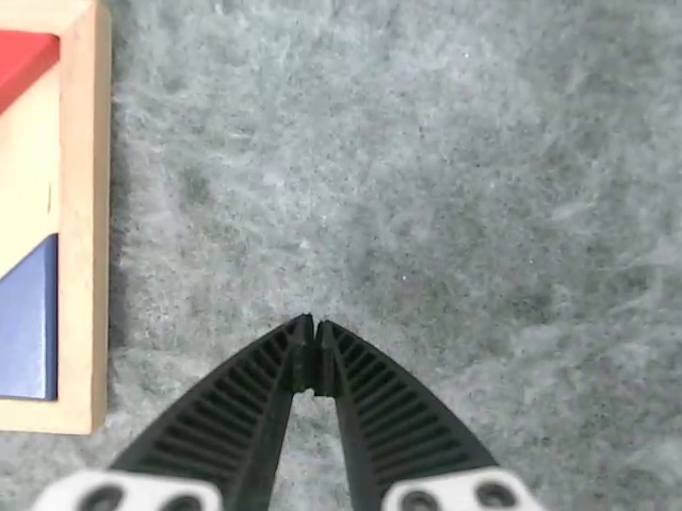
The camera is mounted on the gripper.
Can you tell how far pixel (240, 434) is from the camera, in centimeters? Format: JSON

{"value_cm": 8.9}

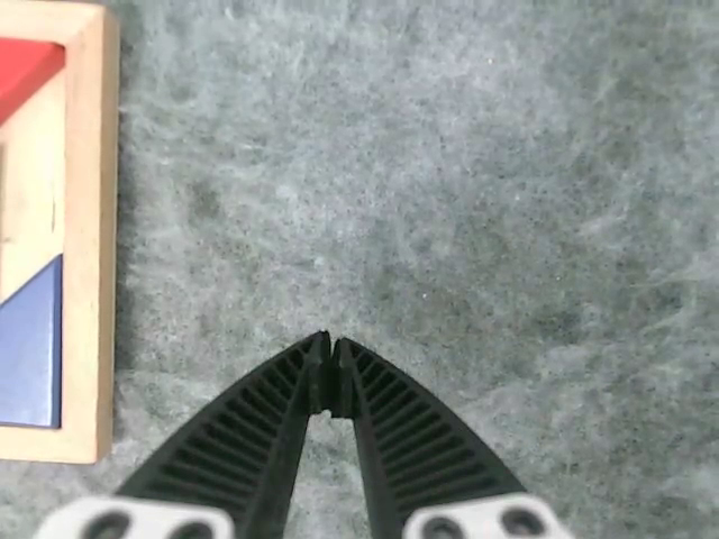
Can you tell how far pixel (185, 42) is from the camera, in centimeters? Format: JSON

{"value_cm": 13.9}

